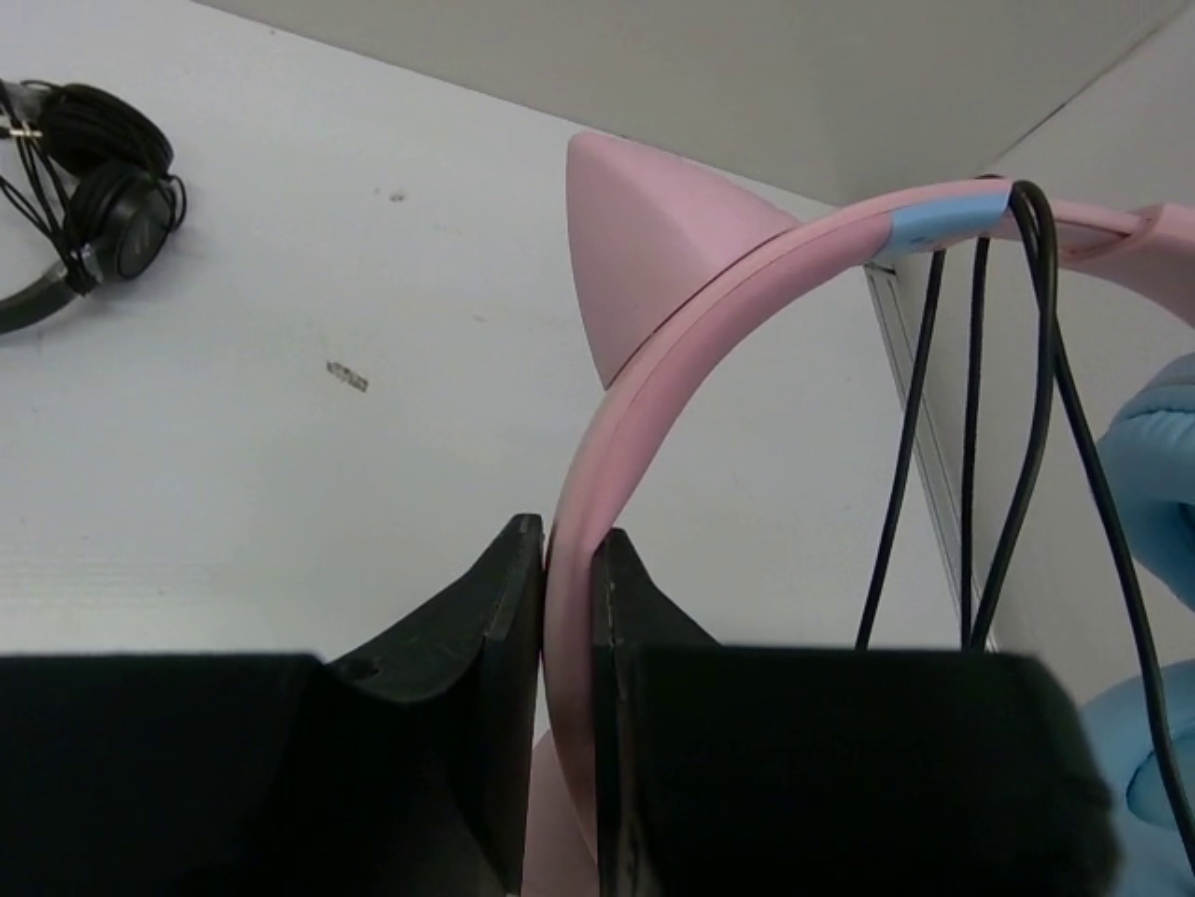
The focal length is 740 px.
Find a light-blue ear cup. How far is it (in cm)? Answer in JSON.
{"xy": [1147, 449], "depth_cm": 15.6}
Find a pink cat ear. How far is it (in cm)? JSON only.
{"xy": [658, 225], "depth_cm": 12.9}
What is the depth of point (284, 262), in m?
0.512
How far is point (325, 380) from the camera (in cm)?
49.2
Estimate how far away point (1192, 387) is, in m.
0.147
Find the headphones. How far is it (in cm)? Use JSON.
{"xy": [109, 225], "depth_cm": 41.1}
